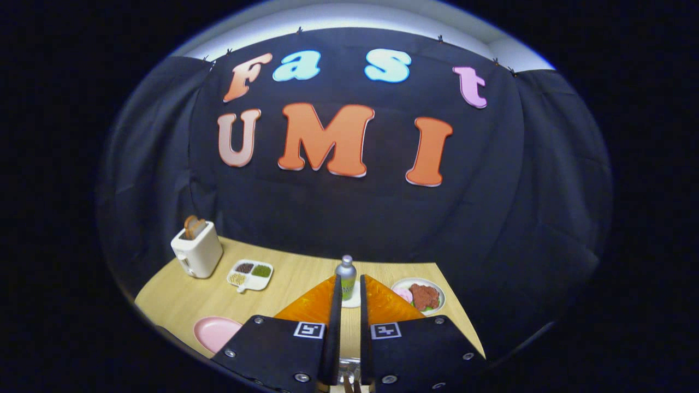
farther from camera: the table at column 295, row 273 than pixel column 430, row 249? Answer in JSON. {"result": false}
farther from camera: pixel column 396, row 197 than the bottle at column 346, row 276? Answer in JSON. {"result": true}
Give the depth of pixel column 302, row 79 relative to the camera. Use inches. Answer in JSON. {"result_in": 21.1}
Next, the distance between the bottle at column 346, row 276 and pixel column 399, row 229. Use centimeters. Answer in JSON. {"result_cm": 39.8}
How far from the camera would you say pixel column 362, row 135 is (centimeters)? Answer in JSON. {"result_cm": 61.9}
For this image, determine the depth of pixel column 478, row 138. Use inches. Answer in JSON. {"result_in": 22.5}
